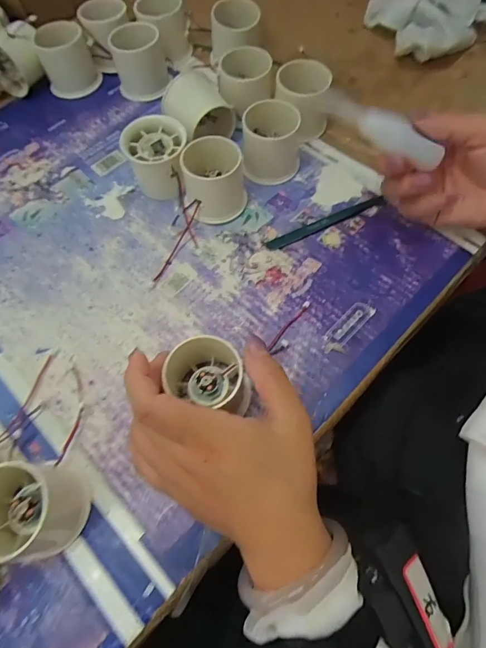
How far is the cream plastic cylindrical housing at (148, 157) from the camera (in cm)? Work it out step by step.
Endpoints: (153, 114), (153, 199)
Physical size ≈ 7.7 cm
Size in pixels = 199 - 114 = 85 px
Focal length ≈ 390 px
Distance = focal length * physical size / size in pixels = 390 * 7.7 / 85 = 35.3 cm
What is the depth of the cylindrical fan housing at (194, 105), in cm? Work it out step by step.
Endpoints: (174, 77), (230, 138)
Physical size ≈ 7.9 cm
Size in pixels = sqrt((230 - 174)^2 + (138 - 77)^2) = 83 px
Distance = focal length * physical size / size in pixels = 390 * 7.9 / 83 = 37.1 cm
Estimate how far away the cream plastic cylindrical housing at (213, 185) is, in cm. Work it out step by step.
Endpoints: (213, 135), (213, 225)
Physical size ≈ 7.9 cm
Size in pixels = 225 - 135 = 90 px
Distance = focal length * physical size / size in pixels = 390 * 7.9 / 90 = 34.2 cm
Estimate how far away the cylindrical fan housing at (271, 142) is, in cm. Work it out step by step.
Endpoints: (271, 98), (271, 185)
Physical size ≈ 8.0 cm
Size in pixels = 185 - 98 = 87 px
Distance = focal length * physical size / size in pixels = 390 * 8.0 / 87 = 35.9 cm
